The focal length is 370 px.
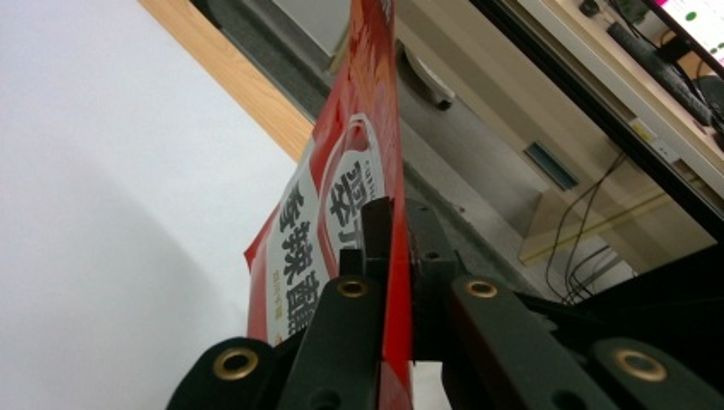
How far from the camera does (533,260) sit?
1516mm

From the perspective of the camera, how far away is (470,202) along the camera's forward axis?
1.598m

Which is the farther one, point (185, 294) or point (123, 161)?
point (123, 161)

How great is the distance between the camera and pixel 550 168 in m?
1.313

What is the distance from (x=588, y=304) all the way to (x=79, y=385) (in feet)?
4.270

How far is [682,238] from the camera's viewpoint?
1193 millimetres

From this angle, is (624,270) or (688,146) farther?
(624,270)

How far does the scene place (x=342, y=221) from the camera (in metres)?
0.141

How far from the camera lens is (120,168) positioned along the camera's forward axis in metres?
0.342

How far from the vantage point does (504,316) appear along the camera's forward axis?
6.2 cm

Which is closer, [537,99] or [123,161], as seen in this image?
[123,161]

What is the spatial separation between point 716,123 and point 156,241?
1631 mm

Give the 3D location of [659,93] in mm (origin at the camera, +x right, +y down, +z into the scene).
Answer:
(893, -333, 1099)

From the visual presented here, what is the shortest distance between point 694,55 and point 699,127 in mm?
304

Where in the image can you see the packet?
[359, 171]

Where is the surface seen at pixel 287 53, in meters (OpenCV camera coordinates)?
(-0.303, -0.624, 1.530)

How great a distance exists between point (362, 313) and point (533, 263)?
1645mm

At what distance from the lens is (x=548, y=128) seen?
125.1 cm
